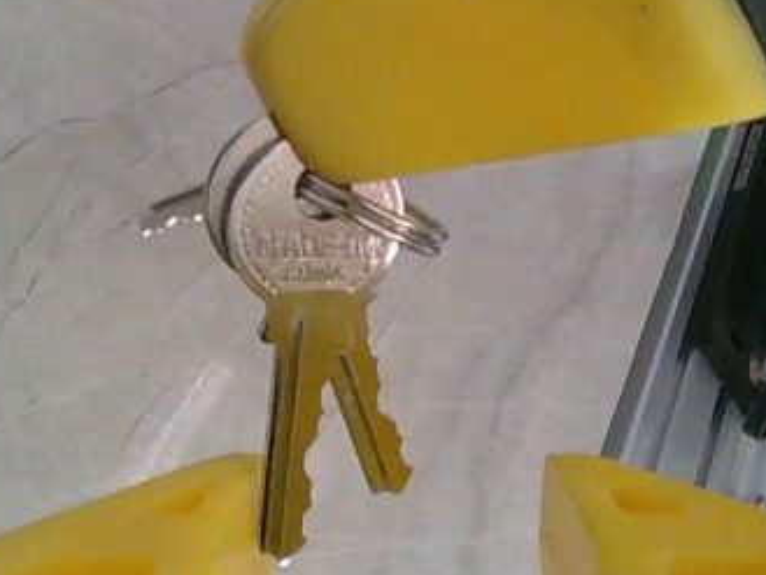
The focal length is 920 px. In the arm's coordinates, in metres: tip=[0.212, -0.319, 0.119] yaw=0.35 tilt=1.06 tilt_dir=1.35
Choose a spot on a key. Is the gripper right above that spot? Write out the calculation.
Key: at (282, 434)
Going straight down, the gripper lands at: (4, 506)
Offset right in the picture ≈ -0.014 m (measured parallel to the ground, though from here the point appears right of the landing spot)
Offset up in the picture ≈ 0.006 m
Picture right, in the arm's axes = (cos(yaw), sin(yaw)) = (cos(0.35), sin(0.35)) = (0.939, 0.343)
Picture up, in the arm's axes = (-sin(yaw), cos(yaw)) = (-0.343, 0.939)
Move = offset right · picture right + offset up · picture up = -0.014 · (0.939, 0.343) + 0.006 · (-0.343, 0.939) = (-0.015, 0.001) m
Target = tip + move = (0.212, -0.319) + (-0.015, 0.001) = (0.197, -0.318) m
Length of the move = √((-0.015)² + 0.001²) = 0.015 m
Lined up (within 0.02 m)? 0.015 < 0.02, so yes
